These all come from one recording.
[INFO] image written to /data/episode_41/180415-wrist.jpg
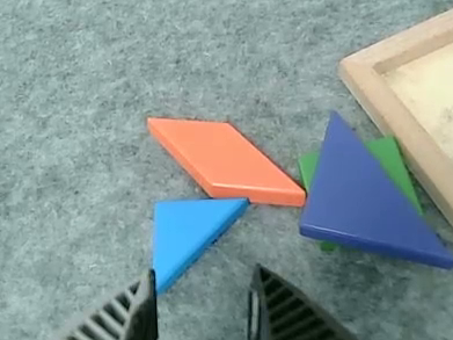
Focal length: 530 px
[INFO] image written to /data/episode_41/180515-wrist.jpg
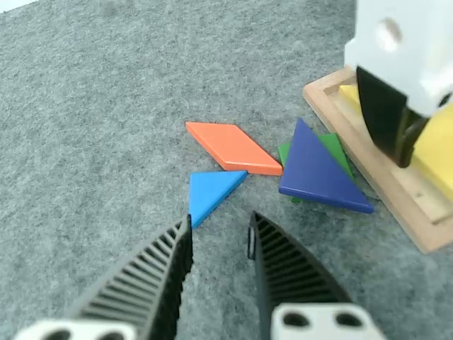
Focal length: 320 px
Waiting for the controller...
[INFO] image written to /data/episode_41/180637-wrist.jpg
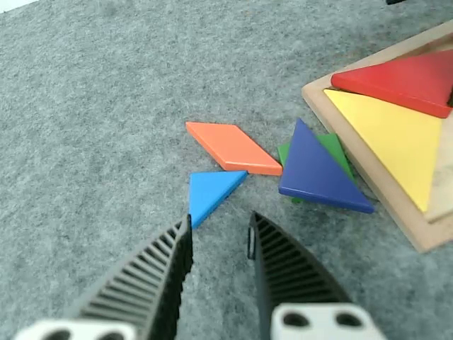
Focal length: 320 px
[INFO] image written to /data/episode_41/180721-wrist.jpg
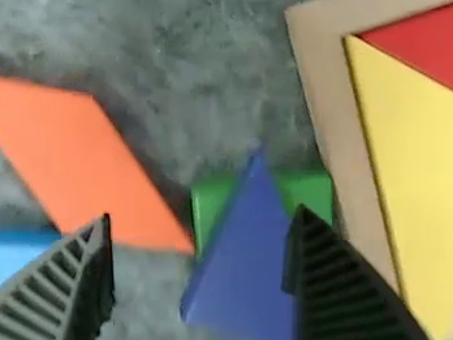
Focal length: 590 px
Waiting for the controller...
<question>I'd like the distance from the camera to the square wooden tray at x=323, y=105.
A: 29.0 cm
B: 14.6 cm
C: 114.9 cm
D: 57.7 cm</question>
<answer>B</answer>
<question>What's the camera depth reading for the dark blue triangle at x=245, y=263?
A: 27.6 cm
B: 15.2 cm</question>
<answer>B</answer>
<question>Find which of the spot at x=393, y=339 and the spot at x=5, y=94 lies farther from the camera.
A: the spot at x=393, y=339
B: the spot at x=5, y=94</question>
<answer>B</answer>
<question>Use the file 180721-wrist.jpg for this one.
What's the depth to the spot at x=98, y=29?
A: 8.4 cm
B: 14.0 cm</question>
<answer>B</answer>
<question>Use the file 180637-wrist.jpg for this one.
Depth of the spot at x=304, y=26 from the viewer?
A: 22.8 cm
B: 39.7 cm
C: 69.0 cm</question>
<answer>A</answer>
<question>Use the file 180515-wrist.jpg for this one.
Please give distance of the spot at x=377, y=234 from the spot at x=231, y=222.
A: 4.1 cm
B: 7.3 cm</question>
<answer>B</answer>
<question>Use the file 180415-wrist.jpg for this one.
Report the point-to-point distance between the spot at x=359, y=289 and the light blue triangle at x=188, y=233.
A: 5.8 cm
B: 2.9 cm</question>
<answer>A</answer>
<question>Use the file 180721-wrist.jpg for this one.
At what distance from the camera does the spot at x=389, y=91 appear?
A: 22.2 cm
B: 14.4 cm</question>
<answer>B</answer>
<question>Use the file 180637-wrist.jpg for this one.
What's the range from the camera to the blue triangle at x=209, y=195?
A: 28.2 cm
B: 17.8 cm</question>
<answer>B</answer>
